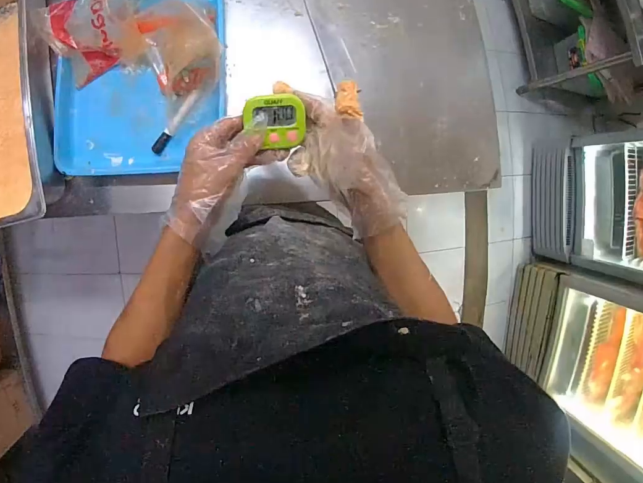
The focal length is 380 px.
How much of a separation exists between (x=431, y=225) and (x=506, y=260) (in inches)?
16.81

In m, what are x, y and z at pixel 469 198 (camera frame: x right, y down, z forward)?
(0.671, -0.171, 1.599)

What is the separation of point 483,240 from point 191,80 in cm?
146.8

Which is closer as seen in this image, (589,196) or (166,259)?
(166,259)

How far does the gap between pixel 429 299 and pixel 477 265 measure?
1.309m

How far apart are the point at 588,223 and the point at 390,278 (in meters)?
1.438

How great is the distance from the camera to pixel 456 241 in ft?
5.365

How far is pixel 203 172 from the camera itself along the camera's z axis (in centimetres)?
36.8

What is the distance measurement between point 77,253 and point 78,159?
3.611 feet

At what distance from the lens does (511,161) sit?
1614 millimetres

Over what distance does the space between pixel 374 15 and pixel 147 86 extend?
1.459 feet

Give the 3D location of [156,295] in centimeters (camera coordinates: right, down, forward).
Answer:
(-17.7, 6.3, 38.3)

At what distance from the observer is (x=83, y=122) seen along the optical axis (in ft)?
1.785

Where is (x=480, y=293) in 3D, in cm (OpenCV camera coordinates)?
(74.1, 24.7, 163.0)

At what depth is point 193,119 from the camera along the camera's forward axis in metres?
0.574

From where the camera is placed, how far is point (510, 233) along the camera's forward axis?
1.639 m

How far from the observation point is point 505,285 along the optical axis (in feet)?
5.561

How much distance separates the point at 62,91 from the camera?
50.4 cm

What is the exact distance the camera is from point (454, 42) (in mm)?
669
